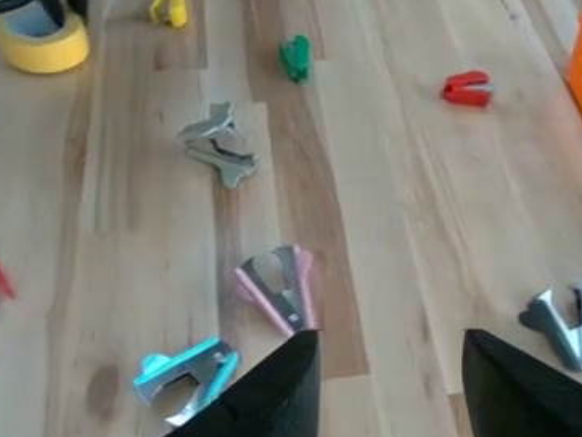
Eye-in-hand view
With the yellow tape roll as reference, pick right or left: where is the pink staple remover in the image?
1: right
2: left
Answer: 1
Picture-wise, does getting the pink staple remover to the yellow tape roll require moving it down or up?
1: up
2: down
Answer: 1
